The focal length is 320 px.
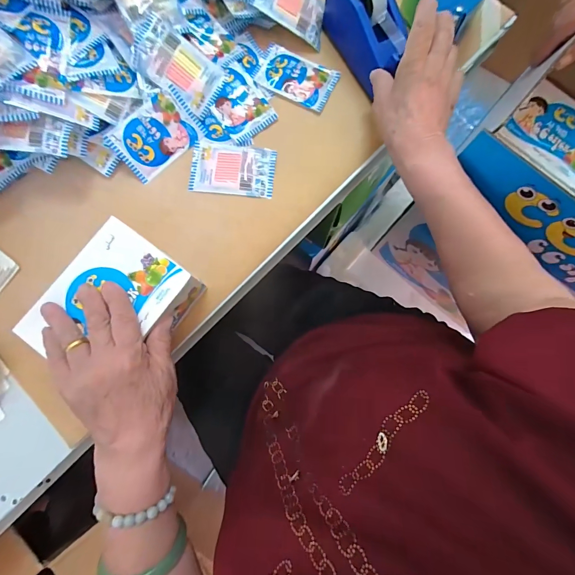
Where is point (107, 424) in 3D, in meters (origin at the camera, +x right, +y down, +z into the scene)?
(-0.153, 0.117, 0.273)

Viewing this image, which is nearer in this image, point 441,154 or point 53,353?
point 53,353

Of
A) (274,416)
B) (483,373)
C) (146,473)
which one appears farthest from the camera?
(274,416)

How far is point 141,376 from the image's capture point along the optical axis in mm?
282

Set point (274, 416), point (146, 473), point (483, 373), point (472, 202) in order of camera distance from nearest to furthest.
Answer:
point (483, 373), point (146, 473), point (472, 202), point (274, 416)

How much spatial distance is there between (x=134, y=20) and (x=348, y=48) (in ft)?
0.851

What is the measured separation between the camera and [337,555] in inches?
7.79

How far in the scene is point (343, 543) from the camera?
198 mm

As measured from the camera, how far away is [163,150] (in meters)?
0.401

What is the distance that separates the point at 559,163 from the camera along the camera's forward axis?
417 millimetres

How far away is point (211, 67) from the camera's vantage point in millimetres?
400

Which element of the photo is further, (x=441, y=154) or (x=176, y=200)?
(x=176, y=200)

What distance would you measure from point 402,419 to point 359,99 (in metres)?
0.397

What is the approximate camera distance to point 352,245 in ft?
2.506

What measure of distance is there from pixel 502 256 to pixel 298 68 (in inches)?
13.58

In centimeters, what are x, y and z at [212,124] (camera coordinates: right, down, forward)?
(-9.5, -20.7, 41.0)

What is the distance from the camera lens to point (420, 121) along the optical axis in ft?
1.069

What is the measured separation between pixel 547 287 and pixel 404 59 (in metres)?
0.269

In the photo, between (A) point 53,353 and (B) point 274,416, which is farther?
(B) point 274,416

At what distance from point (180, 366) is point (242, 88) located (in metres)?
0.418

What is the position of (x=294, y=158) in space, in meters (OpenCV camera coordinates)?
(0.010, -0.171, 0.425)

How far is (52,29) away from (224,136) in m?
0.201

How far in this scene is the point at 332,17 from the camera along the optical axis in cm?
41.6
